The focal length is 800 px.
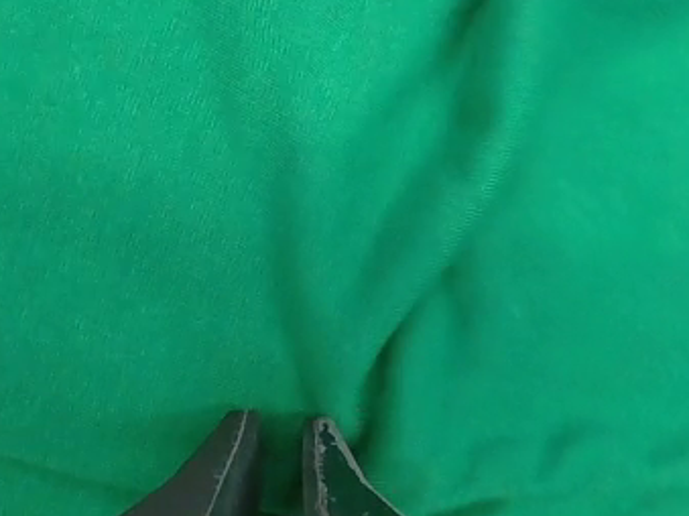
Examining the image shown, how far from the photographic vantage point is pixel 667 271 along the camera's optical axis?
161 mm

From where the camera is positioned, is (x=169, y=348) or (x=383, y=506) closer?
(x=383, y=506)

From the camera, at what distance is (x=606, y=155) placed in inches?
6.26

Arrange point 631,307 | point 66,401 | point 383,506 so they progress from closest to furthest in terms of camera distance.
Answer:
point 383,506
point 66,401
point 631,307

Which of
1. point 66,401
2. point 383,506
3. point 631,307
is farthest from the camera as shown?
point 631,307

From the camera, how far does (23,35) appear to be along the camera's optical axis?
136mm

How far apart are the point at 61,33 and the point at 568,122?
0.311ft

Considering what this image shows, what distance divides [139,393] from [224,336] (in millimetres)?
18

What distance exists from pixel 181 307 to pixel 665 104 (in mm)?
104

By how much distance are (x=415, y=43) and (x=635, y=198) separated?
5.4 cm

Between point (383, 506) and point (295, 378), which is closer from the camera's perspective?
point (383, 506)

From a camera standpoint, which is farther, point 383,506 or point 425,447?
point 425,447

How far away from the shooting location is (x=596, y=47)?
157 millimetres

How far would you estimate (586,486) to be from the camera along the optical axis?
6.14 inches

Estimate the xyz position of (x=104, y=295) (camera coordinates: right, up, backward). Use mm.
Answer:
(-42, -7, -137)

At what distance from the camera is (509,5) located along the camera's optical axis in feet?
0.492

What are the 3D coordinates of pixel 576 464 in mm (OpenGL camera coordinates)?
(45, -41, -154)

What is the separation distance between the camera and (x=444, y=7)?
0.154 meters

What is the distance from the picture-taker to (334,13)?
146mm

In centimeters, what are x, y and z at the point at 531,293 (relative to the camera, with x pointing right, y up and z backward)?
(3.6, -0.7, -15.4)

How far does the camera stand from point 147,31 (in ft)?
0.456

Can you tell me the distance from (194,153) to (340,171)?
26mm

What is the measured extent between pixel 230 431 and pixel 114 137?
5.4 centimetres
